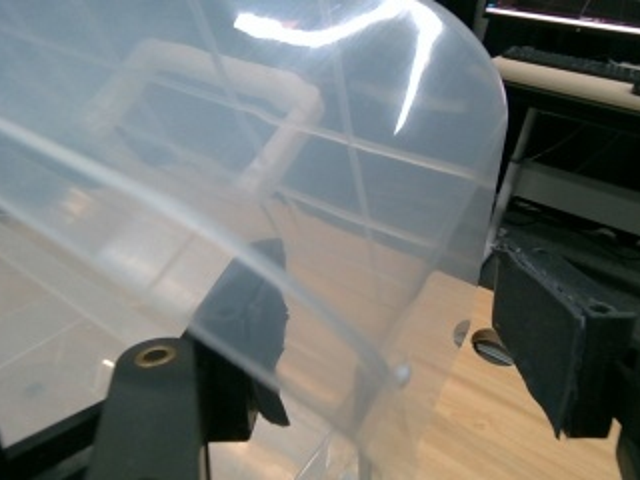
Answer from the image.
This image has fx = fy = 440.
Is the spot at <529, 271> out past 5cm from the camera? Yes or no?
yes

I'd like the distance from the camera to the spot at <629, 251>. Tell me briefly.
Close to 175.9cm.

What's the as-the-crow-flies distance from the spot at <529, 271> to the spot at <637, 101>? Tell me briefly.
117.5cm

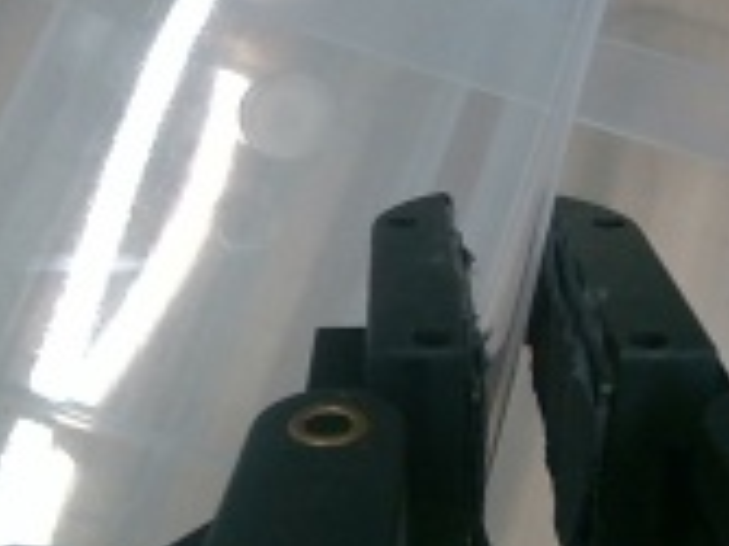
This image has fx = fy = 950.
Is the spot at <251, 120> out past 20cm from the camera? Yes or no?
yes

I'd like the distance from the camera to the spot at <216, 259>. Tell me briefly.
Close to 29.7cm.

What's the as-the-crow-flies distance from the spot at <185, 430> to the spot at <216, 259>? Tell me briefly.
5.3cm

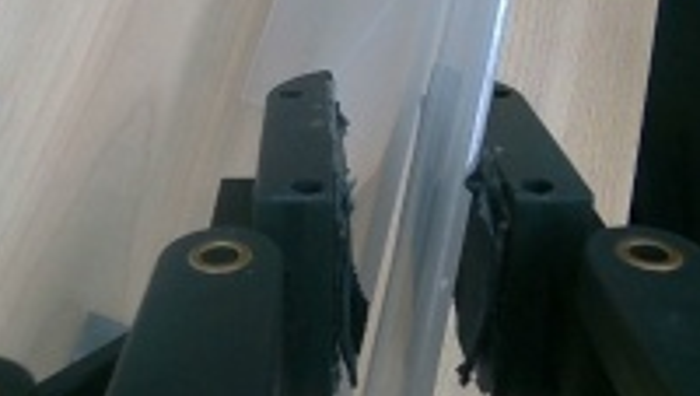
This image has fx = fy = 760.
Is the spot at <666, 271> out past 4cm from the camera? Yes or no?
yes

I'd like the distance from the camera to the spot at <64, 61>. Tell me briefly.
Close to 17.0cm.

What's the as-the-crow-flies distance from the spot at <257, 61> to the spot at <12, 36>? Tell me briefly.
5.6cm

